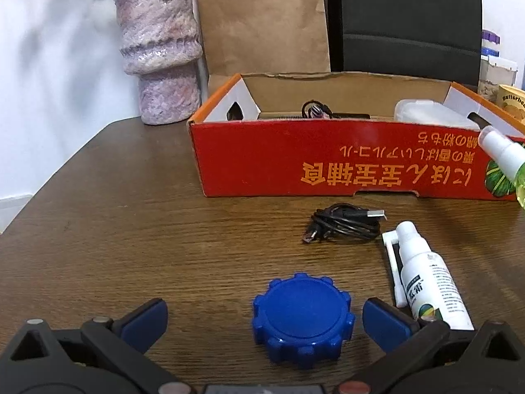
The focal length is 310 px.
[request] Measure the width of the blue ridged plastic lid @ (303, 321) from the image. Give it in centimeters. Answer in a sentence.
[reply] To fit around the blue ridged plastic lid @ (303, 321), the fingers should spread 5 centimeters.
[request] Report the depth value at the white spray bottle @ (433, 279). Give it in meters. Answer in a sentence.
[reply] From where the picture was taken, the white spray bottle @ (433, 279) is about 0.14 meters away.
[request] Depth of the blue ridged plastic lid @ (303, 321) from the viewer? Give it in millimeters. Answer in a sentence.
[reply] The distance between the lens and the blue ridged plastic lid @ (303, 321) is 142 millimeters.
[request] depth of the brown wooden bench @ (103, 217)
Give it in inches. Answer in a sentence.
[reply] The range from the camera to the brown wooden bench @ (103, 217) is 10 inches.
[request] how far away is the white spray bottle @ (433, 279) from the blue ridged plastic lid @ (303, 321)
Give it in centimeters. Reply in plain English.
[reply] Straight-line distance, the blue ridged plastic lid @ (303, 321) to the white spray bottle @ (433, 279): 7 centimeters.
